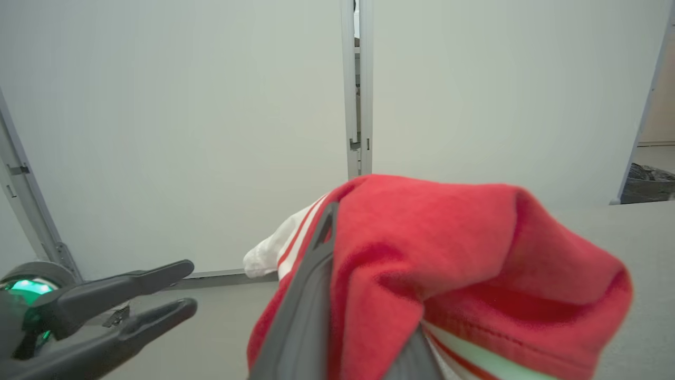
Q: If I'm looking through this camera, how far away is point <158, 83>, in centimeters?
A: 69.0 cm
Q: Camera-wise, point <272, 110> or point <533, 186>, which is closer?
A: Point <272, 110>
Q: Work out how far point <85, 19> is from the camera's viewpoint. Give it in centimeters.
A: 62.1 cm
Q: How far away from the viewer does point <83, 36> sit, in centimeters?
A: 63.3 cm
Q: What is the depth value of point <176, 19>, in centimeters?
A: 64.4 cm
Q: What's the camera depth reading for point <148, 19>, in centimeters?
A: 63.8 cm
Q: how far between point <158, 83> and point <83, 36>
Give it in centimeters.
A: 21.4 cm
